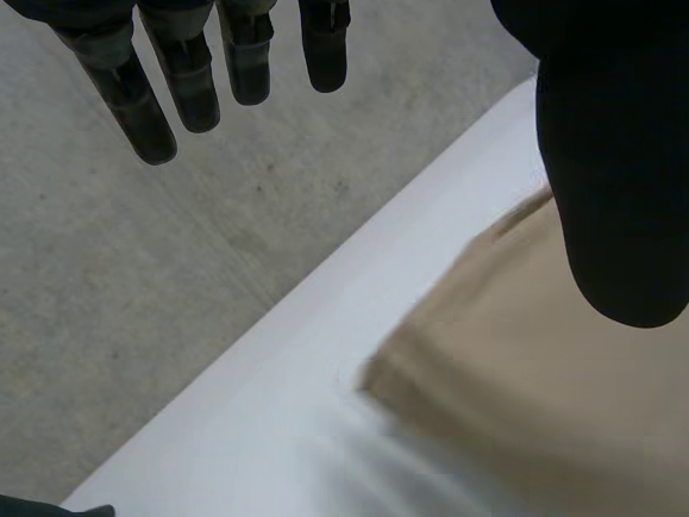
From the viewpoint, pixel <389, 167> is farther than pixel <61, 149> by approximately twenty-one centimetres.
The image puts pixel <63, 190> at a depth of sixty-one centimetres.
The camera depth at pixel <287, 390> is forty-five centimetres.
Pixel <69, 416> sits sixty-one centimetres from the camera.
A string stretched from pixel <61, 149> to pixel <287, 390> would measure forty-four centimetres.
